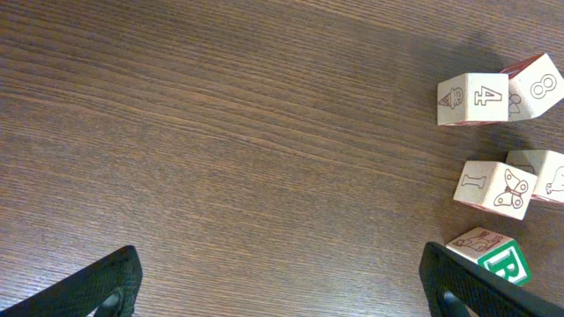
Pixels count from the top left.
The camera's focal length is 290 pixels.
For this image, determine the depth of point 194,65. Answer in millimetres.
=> 194 mm.
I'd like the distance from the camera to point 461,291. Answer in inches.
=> 2.9 in.
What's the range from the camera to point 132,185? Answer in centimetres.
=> 19.2 cm.
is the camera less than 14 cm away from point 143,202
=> No.
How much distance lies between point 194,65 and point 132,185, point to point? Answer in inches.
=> 3.6 in.
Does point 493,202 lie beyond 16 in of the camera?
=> No.
